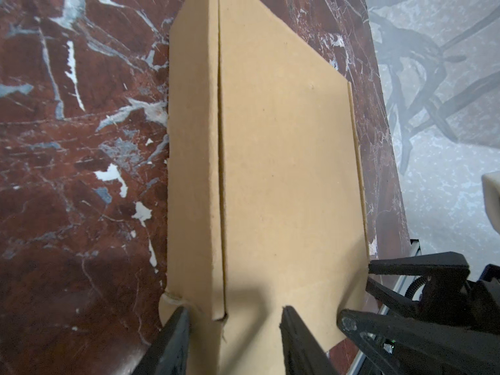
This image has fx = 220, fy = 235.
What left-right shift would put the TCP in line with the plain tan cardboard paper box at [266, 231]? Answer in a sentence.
Lining my fingers up with the plain tan cardboard paper box at [266, 231] takes a sideways move of 0.6 inches to the right.
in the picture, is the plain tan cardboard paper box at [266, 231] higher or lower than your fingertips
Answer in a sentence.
In the picture, the plain tan cardboard paper box at [266, 231] appears higher than the fingertips.
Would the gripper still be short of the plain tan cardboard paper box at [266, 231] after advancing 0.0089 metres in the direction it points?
Yes
